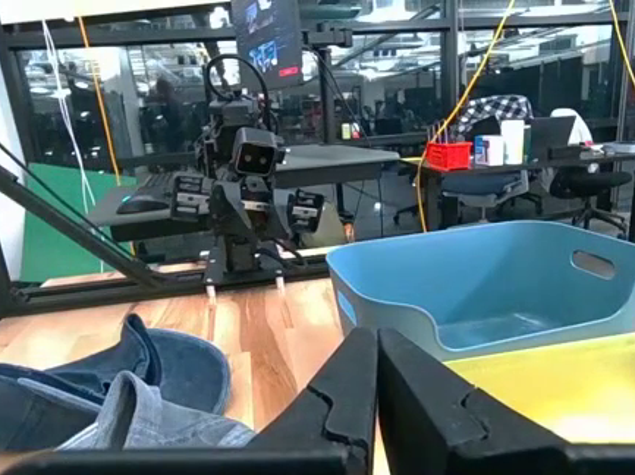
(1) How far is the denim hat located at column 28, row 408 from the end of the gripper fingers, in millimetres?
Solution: 390 millimetres.
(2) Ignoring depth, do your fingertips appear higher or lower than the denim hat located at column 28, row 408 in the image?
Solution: Higher.
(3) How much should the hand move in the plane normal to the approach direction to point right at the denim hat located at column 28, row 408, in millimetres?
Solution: 260 millimetres left, 188 millimetres down.
